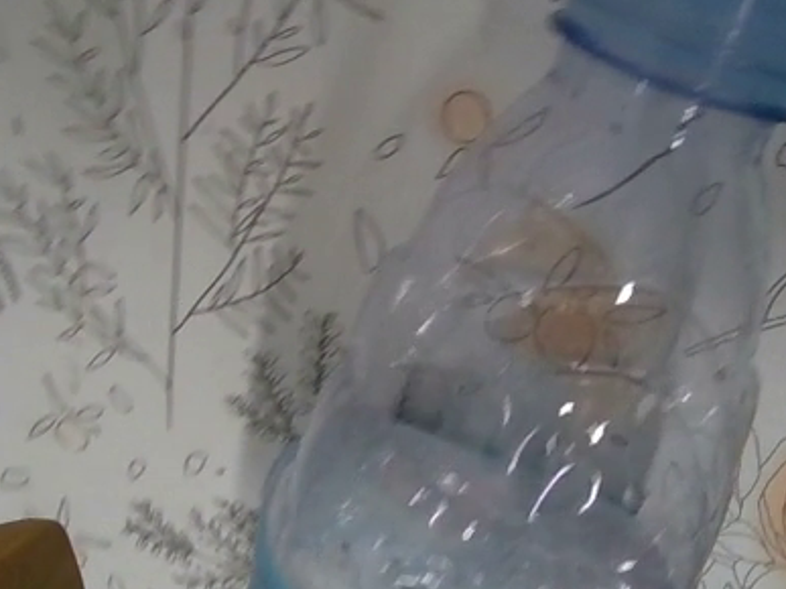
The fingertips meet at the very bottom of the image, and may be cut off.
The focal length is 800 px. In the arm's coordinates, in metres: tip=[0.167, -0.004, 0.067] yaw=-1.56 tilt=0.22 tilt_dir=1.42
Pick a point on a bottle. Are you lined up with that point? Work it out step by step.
Bottle: at (518, 395)
Going straight down, the gripper lands at: (526, 411)
Error right in the image ≈ -0.001 m
Error up in the image ≈ 0.002 m
Image right, in the arm's axes = (cos(yaw), sin(yaw)) = (cos(-1.56), sin(-1.56)) = (0.011, -1.000)
Image up, in the arm's axes = (-sin(yaw), cos(yaw)) = (1.000, 0.011)
Move = error right · image right + error up · image up = -0.001 · (0.011, -1.000) + 0.002 · (1.000, 0.011) = (0.002, 0.001) m
Target = tip + move = (0.167, -0.004) + (0.002, 0.001) = (0.169, -0.003) m
Length of the move = √(0.002² + 0.001²) = 0.002 m
Lined up (within 0.02 m)? 0.002 < 0.02, so yes
